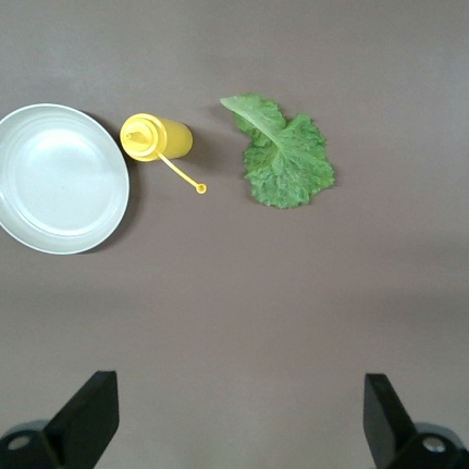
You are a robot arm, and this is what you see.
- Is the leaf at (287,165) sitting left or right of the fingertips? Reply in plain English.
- In this image, the leaf at (287,165) sits on the gripper's right.
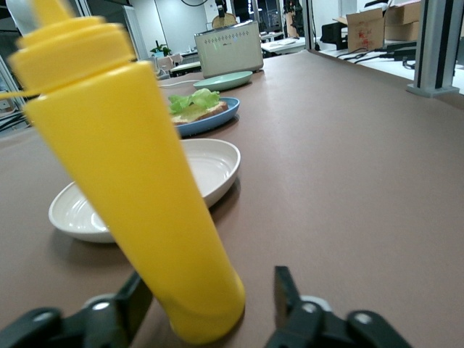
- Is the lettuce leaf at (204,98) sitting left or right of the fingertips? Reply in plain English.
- In this image, the lettuce leaf at (204,98) sits on the gripper's left.
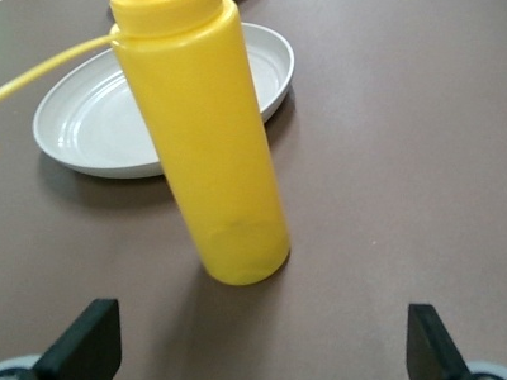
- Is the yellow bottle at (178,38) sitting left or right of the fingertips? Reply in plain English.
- In this image, the yellow bottle at (178,38) sits on the gripper's left.
